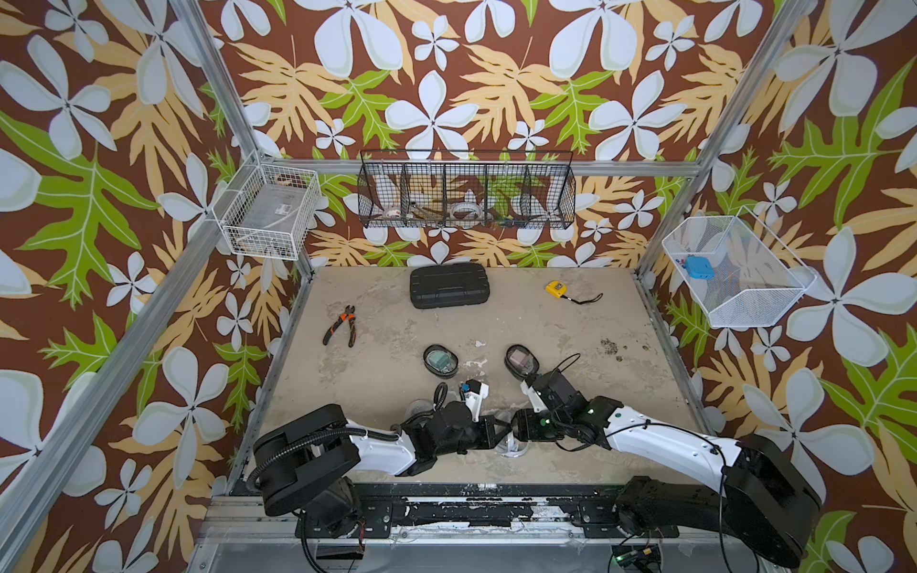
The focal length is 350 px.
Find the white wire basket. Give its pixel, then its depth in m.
(269, 210), 0.873 m
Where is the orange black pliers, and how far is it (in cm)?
(349, 314), 109.4 cm
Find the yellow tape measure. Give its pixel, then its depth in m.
(558, 289), 1.159 m
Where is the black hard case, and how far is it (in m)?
(451, 284), 1.120 m
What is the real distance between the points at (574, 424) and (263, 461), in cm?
50.2
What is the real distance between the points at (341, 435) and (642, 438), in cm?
45.4
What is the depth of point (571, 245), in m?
1.199
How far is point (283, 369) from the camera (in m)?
0.999
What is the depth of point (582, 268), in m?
1.273
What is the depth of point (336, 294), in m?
1.171
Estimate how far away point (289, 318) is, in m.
1.160
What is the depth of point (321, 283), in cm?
120.6
